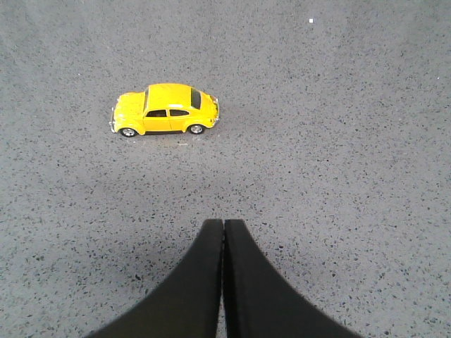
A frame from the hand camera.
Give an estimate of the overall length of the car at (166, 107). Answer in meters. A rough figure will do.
0.10
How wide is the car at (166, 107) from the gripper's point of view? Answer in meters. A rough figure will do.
0.05
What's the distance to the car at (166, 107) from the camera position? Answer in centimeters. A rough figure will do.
33
